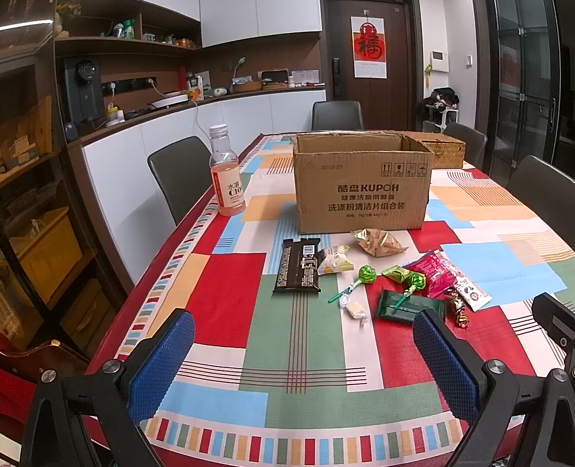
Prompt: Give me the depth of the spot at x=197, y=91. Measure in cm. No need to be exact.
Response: 175 centimeters.

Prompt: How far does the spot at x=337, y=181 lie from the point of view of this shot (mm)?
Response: The camera is 414 millimeters from the spot at x=337, y=181.

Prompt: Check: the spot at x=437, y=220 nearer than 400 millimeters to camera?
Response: No.

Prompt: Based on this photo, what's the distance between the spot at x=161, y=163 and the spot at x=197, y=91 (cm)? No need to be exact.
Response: I'd say 120 centimeters.

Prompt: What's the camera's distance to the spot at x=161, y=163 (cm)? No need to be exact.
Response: That's 90 centimeters.

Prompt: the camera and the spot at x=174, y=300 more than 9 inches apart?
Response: Yes.

